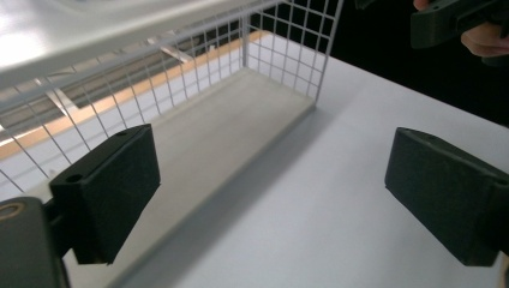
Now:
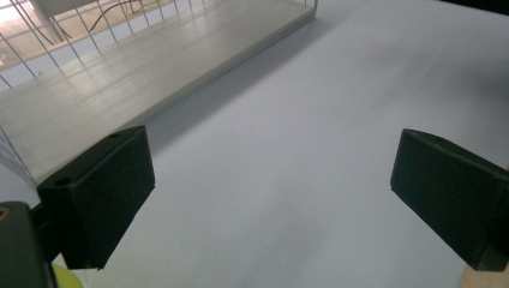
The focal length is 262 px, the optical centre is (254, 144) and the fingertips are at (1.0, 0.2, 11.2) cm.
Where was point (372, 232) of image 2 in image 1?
out of view
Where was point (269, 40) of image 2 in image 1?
[277, 138]
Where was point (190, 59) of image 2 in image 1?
[207, 161]
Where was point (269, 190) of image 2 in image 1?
out of view
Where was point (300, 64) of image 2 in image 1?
[307, 165]
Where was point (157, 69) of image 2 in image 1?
[175, 169]
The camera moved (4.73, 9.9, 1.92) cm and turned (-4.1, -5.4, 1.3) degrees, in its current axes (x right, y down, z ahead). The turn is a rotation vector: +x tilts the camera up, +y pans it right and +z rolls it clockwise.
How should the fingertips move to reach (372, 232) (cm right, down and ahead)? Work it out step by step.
Match in image 1: out of view, so can't triangulate
Depth by eye ≈ 18.0 cm
Right of the camera = (x - centre x) × depth / focal length = (372 - 254) × 18.0 / 262 = 8.1 cm
Down from the camera = (y - centre y) × depth / focal length = (232 - 144) × 18.0 / 262 = 6.0 cm
From the fingertips = (right, down, depth) - fingertips = (8.1, 6.0, 18.0) - (1.0, 0.2, 11.2) = (7.1, 5.8, 6.8) cm
Between the fingers? no
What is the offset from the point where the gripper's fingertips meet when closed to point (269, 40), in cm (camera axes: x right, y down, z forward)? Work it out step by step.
Match in image 1: (277, 138)
Lens distortion: small
Without the rotation = (277, 138) rotated by (4.1, 5.4, -1.3) degrees = (302, 118)
Parallax in y = 118 - 40 = 78 px
Pixels from centre = 118 - 144 = -26 px
Depth = (focal length × move down - pixels from centre × move ahead) / parallax = (262 × 9.9 - (-26) × 1.92) / 78 = (2593.8 - (-49.92)) / 78 = 2643.72 / 78 = 33.9 cm
Right of the camera = (x - centre x) × depth / focal length = (269 - 254) × 33.9 / 262 = 1.9 cm
Down from the camera = (y - centre y) × depth / focal length = (40 - 144) × 33.9 / 262 = -13.5 cm
From the fingertips = (right, down, depth) - fingertips = (1.9, -13.5, 33.9) - (1.0, 0.2, 11.2) = (0.9, -13.7, 22.7) cm
Between the fingers? no
